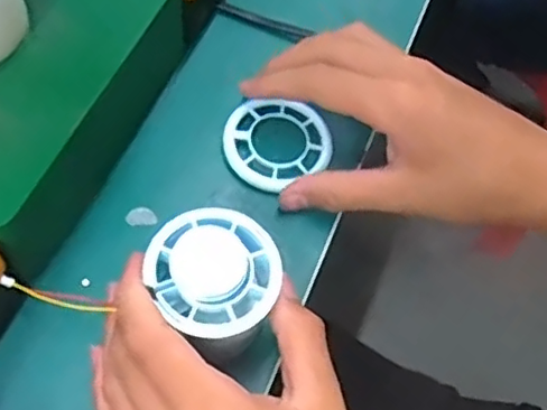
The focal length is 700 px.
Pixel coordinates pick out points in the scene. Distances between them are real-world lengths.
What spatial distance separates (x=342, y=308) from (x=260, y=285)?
2.853 feet

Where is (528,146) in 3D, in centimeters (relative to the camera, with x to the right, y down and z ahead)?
(11.8, -2.7, 32.3)

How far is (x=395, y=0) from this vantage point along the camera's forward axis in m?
0.43

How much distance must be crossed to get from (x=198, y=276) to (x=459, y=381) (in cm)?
94.6

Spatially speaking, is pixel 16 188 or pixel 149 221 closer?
pixel 16 188

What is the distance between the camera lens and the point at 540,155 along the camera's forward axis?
32.3 cm

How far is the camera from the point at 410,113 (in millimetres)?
321

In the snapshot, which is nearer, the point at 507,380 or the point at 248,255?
the point at 248,255

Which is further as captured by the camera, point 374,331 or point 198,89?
point 374,331

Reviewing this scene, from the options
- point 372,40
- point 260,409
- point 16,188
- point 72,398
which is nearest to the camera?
point 260,409

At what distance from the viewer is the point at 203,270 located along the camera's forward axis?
285mm

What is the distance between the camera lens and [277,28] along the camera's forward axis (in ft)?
1.34

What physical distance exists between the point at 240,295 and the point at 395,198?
0.318 feet

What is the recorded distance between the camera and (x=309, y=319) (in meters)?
0.29

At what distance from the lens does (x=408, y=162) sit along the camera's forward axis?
1.078 feet

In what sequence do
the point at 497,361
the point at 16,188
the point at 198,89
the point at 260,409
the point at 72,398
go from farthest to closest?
the point at 497,361 > the point at 198,89 > the point at 72,398 > the point at 16,188 > the point at 260,409

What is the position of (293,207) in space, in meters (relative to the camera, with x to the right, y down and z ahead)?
(0.010, 0.001, 0.352)

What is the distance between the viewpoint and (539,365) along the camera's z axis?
3.573 feet

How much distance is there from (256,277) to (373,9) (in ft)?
0.70

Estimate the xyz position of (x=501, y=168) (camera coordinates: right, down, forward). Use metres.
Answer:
(0.104, -0.017, 0.317)

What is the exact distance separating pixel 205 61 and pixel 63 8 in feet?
0.33

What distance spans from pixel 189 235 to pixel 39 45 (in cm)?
11.2

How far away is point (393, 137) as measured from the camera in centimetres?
32.7
